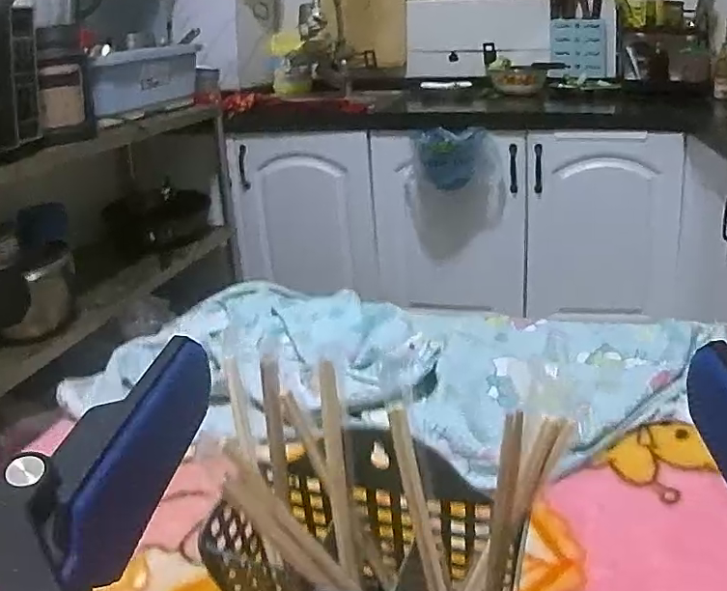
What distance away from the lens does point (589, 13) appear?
1687 millimetres

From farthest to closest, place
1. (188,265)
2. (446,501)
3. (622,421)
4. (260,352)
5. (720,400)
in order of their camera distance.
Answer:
(188,265) > (260,352) > (622,421) > (446,501) > (720,400)

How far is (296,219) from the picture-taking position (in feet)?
5.49

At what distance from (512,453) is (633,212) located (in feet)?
4.25

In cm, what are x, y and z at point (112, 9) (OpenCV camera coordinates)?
(-68.3, -70.1, 131.9)

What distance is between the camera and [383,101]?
1601mm

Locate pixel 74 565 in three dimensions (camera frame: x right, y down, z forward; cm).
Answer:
(-4.0, 3.8, 6.8)

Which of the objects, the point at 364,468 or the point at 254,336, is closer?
the point at 364,468

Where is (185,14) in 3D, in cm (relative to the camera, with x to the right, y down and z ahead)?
(-63.0, -91.3, 178.1)

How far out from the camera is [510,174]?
56.90 inches

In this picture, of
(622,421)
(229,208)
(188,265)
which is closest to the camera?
(622,421)

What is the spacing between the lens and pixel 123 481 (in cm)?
8.5

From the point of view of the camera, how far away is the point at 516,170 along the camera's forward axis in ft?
4.71

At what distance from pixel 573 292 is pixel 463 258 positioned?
316mm

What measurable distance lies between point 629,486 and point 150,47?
1.47 metres

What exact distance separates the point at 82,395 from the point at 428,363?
1.278 ft

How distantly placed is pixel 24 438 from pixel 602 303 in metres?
1.43

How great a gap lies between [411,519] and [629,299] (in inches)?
54.17

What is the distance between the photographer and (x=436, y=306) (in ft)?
5.50

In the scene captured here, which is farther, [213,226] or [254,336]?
[213,226]

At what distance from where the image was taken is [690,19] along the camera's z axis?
153.7 cm

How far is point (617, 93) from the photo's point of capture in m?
1.61
